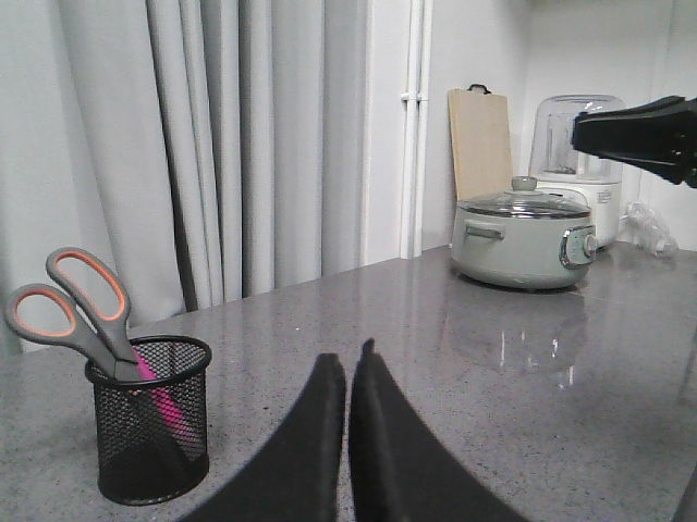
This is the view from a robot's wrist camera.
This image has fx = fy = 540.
Operator: Depth to point <615, 19>, please. Reply in plain English.
Robot: 1.332 meters.
Operator: Point <351, 238> is how far from the camera? Reply in plain English.
Robot: Around 1.041 meters.
Operator: Distance from point <351, 238> to point <520, 19>? Reply in plain English.
Robot: roughly 0.802 meters
Operator: Along the viewing direction, how far away is point <122, 497>? Reply in plain English.
Robot: That's 0.382 meters.
Operator: Distance of point <58, 388> from camera < 0.69 meters? Answer yes or no.
Robot: yes
Operator: What is the distance between the camera and point <295, 365>? Reply in plain English.
Robot: It's roughly 0.617 meters from the lens.
Operator: What's the spatial distance between point <615, 19> and point <71, 157>? Reply in plain English.
Robot: Straight line: 1.284 meters.
